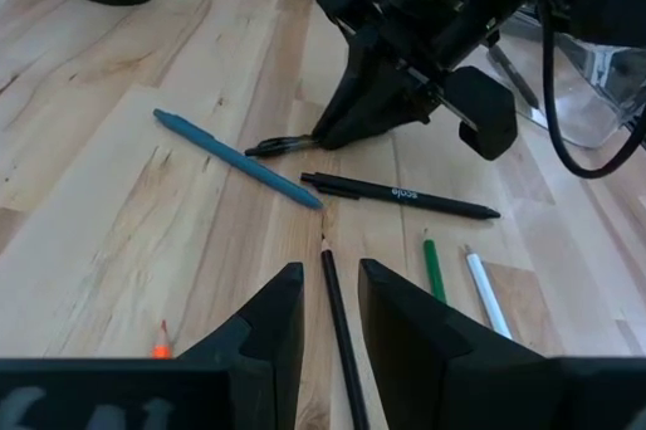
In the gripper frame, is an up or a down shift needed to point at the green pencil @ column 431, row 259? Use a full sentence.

To aim directly at the green pencil @ column 431, row 259, the end effector must shift, in its own frame, down.

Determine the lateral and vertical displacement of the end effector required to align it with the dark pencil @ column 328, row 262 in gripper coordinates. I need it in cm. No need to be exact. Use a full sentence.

In the gripper's own frame, pointing the fingers straight at the dark pencil @ column 328, row 262 calls for a shift of 1 centimeter right and 5 centimeters down.

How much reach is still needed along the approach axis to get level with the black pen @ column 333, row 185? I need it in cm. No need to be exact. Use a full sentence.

Only counting the approach direction, the black pen @ column 333, row 185 is forward of the fingertip plane by 17 centimeters.

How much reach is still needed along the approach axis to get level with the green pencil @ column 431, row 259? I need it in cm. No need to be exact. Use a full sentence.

Only counting the approach direction, the green pencil @ column 431, row 259 is forward of the fingertip plane by 13 centimeters.

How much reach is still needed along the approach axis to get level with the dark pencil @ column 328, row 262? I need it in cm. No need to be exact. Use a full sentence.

Only counting the approach direction, the dark pencil @ column 328, row 262 is forward of the fingertip plane by 11 centimeters.

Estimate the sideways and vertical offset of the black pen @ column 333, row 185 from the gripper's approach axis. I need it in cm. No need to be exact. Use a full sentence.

The in-plane displacement from the gripper axis to the black pen @ column 333, row 185 amounts to 2 centimeters right and 3 centimeters down.

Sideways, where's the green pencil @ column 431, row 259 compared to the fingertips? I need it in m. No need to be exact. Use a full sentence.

The left/right displacement of the green pencil @ column 431, row 259 relative to the tool tip is 0.08 meters right.

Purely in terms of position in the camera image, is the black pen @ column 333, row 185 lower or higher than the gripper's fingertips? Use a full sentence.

The black pen @ column 333, row 185 is higher in the camera image.

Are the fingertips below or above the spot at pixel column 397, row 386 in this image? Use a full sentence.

In the image, the fingertips are above the spot at pixel column 397, row 386.

